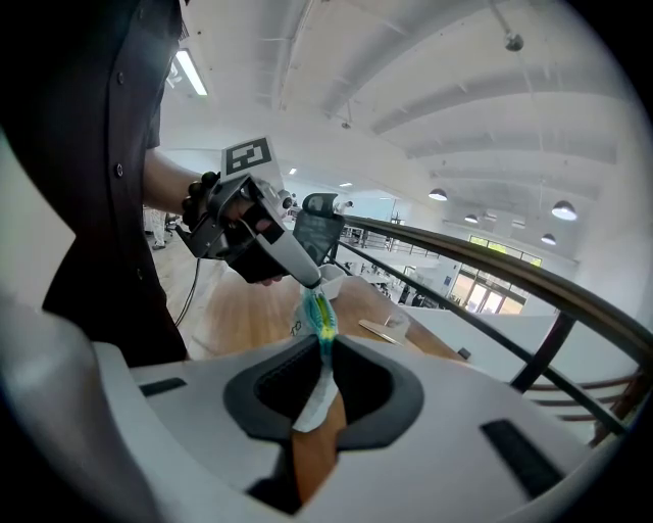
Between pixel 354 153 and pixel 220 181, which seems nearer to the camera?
pixel 220 181

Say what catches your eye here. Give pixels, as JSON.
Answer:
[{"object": "pouch", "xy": [319, 313]}]

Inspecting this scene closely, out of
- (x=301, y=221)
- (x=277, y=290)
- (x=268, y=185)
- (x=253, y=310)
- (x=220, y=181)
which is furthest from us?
(x=301, y=221)

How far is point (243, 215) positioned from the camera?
15.0 cm

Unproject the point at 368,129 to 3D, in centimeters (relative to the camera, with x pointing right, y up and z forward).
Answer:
(122.4, 369.0, 354.2)

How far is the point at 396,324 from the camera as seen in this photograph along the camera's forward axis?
361 mm

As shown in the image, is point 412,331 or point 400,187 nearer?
point 412,331

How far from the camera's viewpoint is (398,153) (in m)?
4.091

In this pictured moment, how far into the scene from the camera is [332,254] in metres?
1.354

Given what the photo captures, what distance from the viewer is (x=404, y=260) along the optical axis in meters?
5.755

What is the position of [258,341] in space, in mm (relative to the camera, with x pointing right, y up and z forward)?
(-137, -170, 276)

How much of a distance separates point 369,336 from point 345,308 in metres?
0.121

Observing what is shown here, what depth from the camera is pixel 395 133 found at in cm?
336.7

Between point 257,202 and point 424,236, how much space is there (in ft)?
2.067

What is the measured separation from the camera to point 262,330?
12.14 inches

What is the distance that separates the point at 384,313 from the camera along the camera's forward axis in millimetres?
460

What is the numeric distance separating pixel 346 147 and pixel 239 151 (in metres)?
4.793

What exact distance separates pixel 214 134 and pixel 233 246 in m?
4.805
